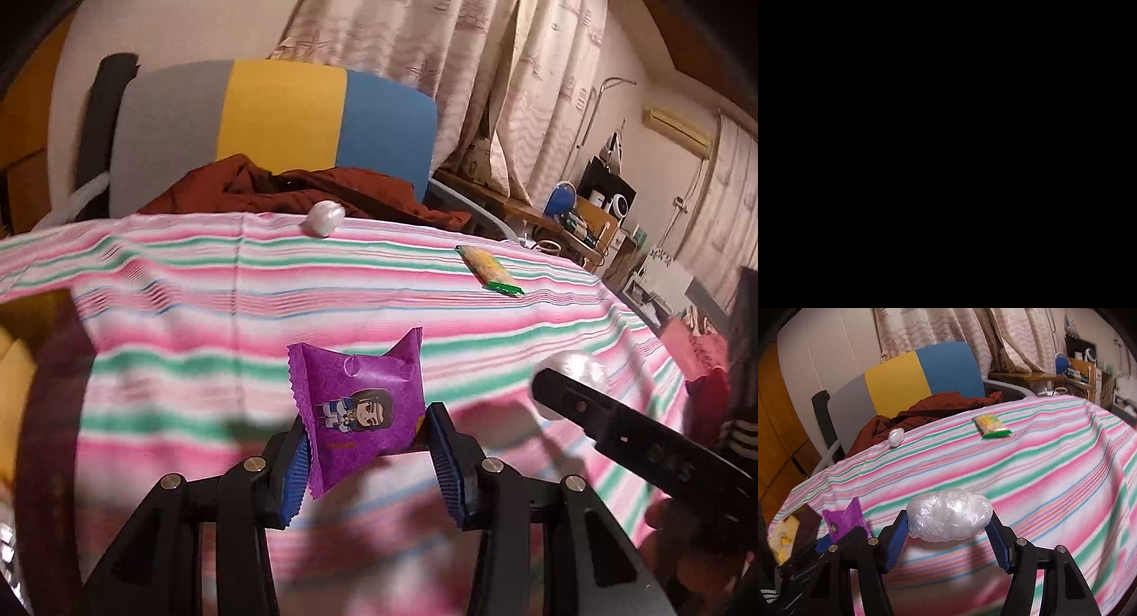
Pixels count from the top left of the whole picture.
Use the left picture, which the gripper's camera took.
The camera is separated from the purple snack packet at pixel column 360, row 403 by 9.5 cm.
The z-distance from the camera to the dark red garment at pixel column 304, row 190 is 47.9 cm.
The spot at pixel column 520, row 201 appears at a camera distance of 121.5 cm.
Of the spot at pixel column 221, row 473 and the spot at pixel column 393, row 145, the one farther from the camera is the spot at pixel column 393, row 145.
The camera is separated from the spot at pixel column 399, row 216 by 51.3 cm.
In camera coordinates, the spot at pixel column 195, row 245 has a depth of 25.7 cm.
